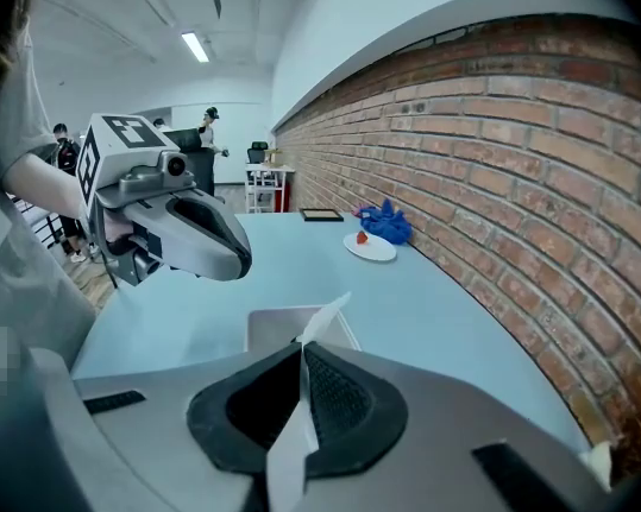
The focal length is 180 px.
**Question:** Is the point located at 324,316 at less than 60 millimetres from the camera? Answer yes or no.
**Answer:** no

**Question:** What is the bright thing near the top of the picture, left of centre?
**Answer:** It's a lit ceiling light.

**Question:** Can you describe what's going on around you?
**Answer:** You are at a light blue table beside a brick wall, with your jaws holding a thin white item over a pale container. Another gripper with black-and-white markers is held by a person on the left, and a plate and a crumpled blue item sit toward the far end of the table. More people and some furniture are visible in the white-walled room behind.

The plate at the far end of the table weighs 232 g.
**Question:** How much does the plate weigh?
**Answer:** 232 g

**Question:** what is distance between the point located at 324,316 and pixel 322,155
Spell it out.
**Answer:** one thousand three hundred sixty-nine millimetres

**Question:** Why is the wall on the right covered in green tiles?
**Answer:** The wall on the right isn't green tile; it's reddish-brown brick.

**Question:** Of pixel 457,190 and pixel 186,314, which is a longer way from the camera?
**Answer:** pixel 457,190

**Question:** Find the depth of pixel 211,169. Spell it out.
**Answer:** one thousand one hundred thirty-five millimetres

